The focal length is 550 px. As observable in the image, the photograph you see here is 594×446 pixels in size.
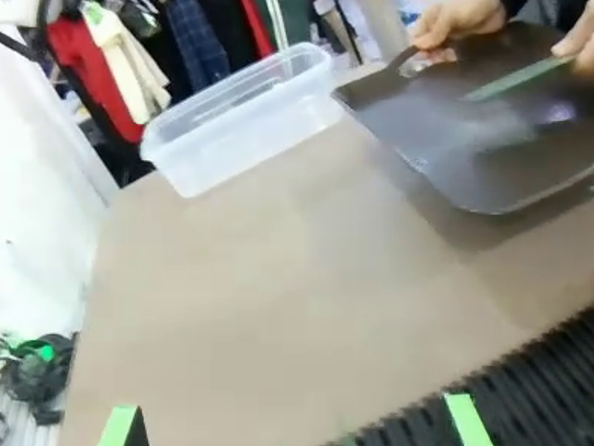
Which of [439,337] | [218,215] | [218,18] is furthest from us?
[218,18]

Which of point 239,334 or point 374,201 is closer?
point 239,334

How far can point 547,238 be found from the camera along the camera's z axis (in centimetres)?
45.2

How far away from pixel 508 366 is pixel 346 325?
16.1 cm

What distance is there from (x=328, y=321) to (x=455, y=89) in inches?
12.49

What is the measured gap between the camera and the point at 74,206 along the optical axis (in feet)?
6.643

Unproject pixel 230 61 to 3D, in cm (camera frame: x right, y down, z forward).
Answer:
(-24.1, -59.5, 194.0)

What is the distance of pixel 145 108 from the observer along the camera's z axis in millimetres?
2042

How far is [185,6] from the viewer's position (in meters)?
1.795

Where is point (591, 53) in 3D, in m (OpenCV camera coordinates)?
(0.240, -0.141, 0.387)

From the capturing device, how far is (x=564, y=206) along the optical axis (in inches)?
18.70

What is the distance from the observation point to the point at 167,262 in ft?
2.374

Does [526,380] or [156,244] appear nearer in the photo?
[526,380]

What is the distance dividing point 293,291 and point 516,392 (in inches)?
10.50

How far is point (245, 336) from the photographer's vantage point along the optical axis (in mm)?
522

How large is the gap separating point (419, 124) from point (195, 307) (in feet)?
1.047

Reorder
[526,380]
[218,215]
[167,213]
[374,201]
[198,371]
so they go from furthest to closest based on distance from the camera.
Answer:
[167,213] → [218,215] → [374,201] → [198,371] → [526,380]

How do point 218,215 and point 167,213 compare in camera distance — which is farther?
point 167,213

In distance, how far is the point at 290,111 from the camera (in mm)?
814

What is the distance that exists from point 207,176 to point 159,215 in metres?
0.107

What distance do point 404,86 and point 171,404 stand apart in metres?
0.472

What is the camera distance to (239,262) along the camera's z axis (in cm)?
64.1

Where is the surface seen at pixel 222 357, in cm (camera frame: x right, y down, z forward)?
(-7.1, 12.8, 50.7)
